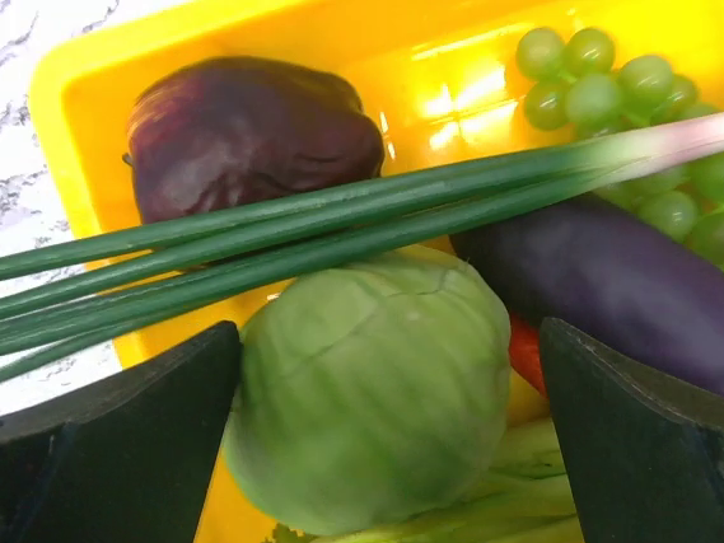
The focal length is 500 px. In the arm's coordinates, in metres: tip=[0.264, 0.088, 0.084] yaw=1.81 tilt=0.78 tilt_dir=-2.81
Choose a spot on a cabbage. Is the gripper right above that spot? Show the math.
Cabbage: pixel (369, 392)
Spot straight below the gripper: (390, 333)
Error right in the image ≈ -0.001 m
Error up in the image ≈ -0.008 m
Image right, in the arm's axes = (cos(yaw), sin(yaw)) = (cos(1.81), sin(1.81)) = (-0.237, 0.972)
Image up, in the arm's axes = (-sin(yaw), cos(yaw)) = (-0.972, -0.237)
Move = error right * image right + error up * image up = -0.001 * (-0.237, 0.972) + (-0.008) * (-0.972, -0.237) = (0.008, 0.001) m
Goal = tip + move = (0.264, 0.088) + (0.008, 0.001) = (0.272, 0.089) m
Distance to move = sqrt(0.008^2 + 0.001^2) = 0.008 m
Lined up (within 0.02 m)? 0.008 < 0.02, so yes
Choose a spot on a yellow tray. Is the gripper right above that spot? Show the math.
Yellow tray: pixel (382, 17)
Spot straight below the gripper: (390, 333)
Error right in the image ≈ -0.005 m
Error up in the image ≈ 0.102 m
Image right, in the arm's axes = (cos(yaw), sin(yaw)) = (cos(1.81), sin(1.81)) = (-0.237, 0.972)
Image up, in the arm's axes = (-sin(yaw), cos(yaw)) = (-0.972, -0.237)
Move = error right * image right + error up * image up = -0.005 * (-0.237, 0.972) + 0.102 * (-0.972, -0.237) = (-0.098, -0.029) m
Goal = tip + move = (0.264, 0.088) + (-0.098, -0.029) = (0.166, 0.059) m
Distance to move = sqrt((-0.098)^2 + (-0.029)^2) = 0.102 m
Lined up (within 0.02 m)? 0.102 >= 0.02, so no
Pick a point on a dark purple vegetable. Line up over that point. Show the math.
Dark purple vegetable: pixel (248, 139)
Spot straight below the gripper: (390, 333)
Error right in the image ≈ -0.040 m
Error up in the image ≈ 0.057 m
Image right, in the arm's axes = (cos(yaw), sin(yaw)) = (cos(1.81), sin(1.81)) = (-0.237, 0.972)
Image up, in the arm's axes = (-sin(yaw), cos(yaw)) = (-0.972, -0.237)
Move = error right * image right + error up * image up = -0.040 * (-0.237, 0.972) + 0.057 * (-0.972, -0.237) = (-0.046, -0.052) m
Goal = tip + move = (0.264, 0.088) + (-0.046, -0.052) = (0.218, 0.036) m
Distance to move = sqrt((-0.046)^2 + (-0.052)^2) = 0.069 m
Lined up before the move (within 0.02 m)? 0.069 >= 0.02, so no
